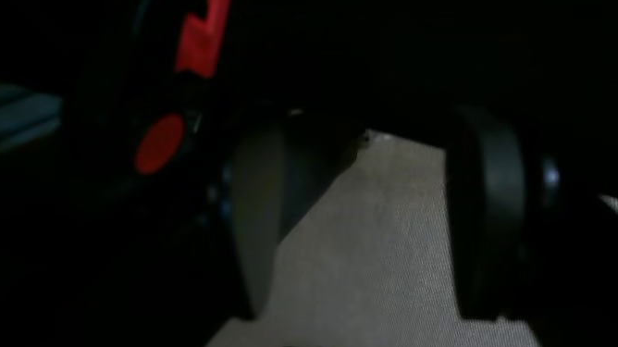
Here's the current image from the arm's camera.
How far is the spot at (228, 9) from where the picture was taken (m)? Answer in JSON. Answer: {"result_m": 0.175}
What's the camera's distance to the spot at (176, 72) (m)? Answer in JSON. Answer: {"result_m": 0.179}
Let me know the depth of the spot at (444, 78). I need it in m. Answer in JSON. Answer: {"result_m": 0.152}
